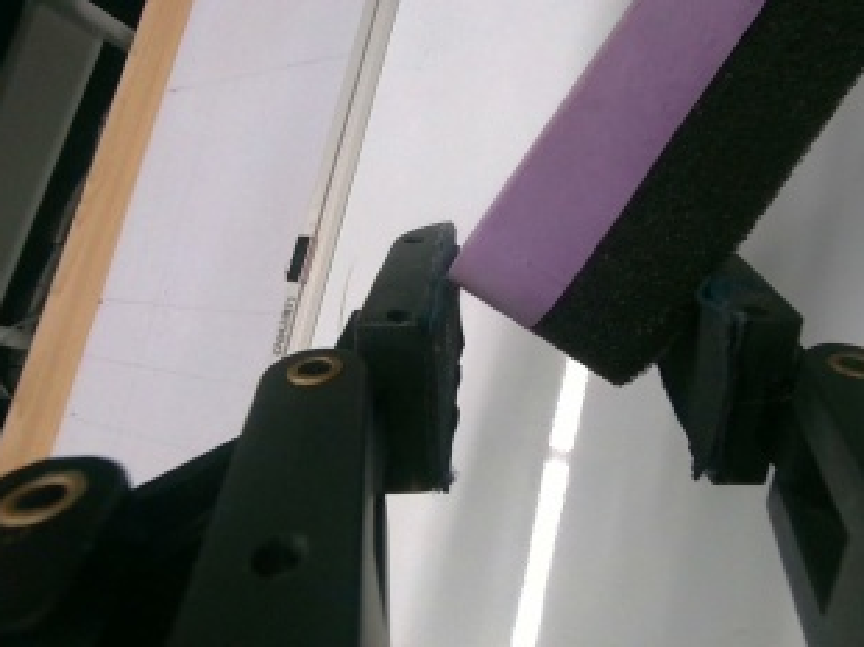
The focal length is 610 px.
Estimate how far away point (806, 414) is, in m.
0.063
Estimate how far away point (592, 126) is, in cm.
6.6
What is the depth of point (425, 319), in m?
0.069
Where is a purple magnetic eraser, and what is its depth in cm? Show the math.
Position in the image: (670, 43)
Opposite edges: (569, 97), (656, 158)
Apparent size = √((656 − 569)² + (158 − 97)²) = 106 px
Actual size ≈ 1.2 cm
Distance from the camera = focal length × actual size / apparent size = 610 × 1.2 / 106 = 6.9 cm
